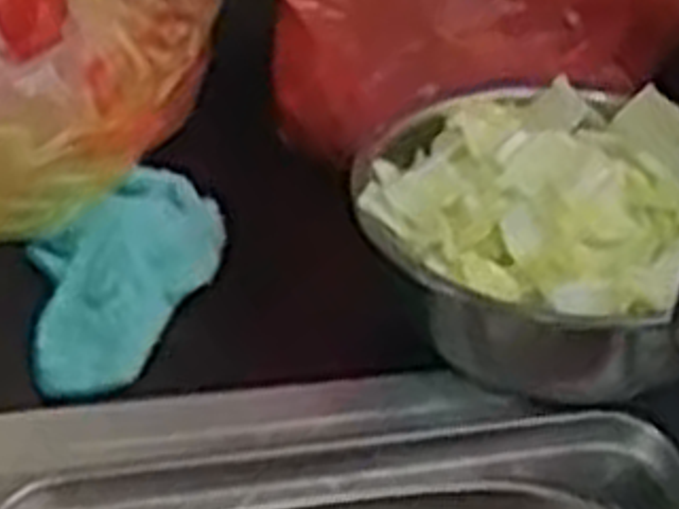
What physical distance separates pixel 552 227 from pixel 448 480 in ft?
0.488

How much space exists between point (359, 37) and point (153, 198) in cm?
15.3

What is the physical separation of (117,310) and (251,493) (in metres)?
0.130

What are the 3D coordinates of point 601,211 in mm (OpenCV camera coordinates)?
(137, -23, 866)

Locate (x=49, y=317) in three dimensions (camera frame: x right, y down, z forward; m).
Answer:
(-0.160, 0.034, 0.919)

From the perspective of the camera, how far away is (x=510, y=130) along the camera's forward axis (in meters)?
0.879

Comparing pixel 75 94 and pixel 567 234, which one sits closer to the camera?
pixel 567 234

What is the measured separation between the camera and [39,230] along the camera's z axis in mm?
939

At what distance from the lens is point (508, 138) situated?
2.875ft

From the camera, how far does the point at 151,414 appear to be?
88.7 centimetres

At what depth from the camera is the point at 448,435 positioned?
883 millimetres

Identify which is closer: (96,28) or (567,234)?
(567,234)

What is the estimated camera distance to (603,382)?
87.4 centimetres

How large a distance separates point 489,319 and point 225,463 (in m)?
0.156

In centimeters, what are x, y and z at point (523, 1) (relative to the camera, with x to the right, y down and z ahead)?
(10.7, -14.8, 95.8)

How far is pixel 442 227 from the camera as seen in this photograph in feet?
2.832

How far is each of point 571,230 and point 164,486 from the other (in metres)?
0.246

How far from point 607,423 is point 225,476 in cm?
20.3

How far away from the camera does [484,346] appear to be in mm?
891

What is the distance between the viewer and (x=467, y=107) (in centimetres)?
91.6
